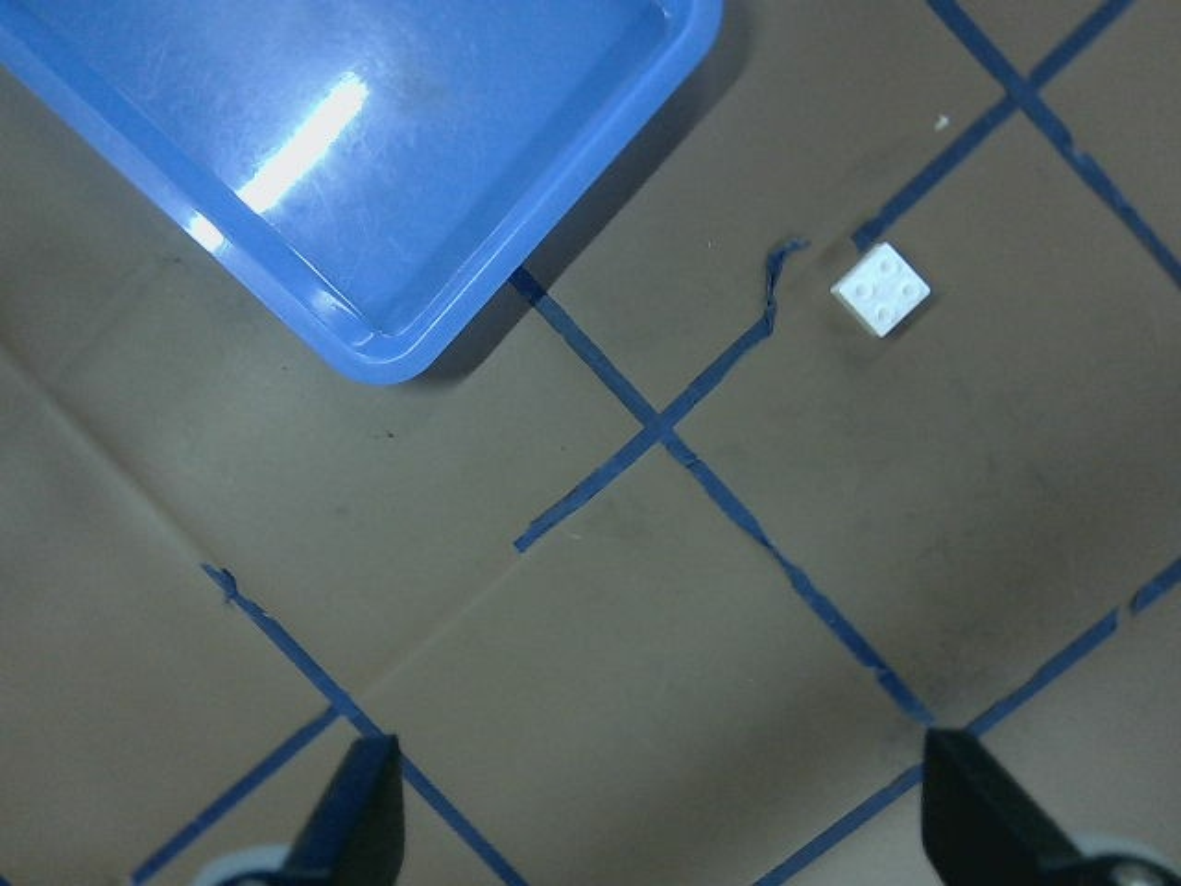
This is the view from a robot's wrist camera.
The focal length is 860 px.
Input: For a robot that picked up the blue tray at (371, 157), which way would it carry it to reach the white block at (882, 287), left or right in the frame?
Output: right
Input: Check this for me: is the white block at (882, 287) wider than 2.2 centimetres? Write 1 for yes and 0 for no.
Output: 1
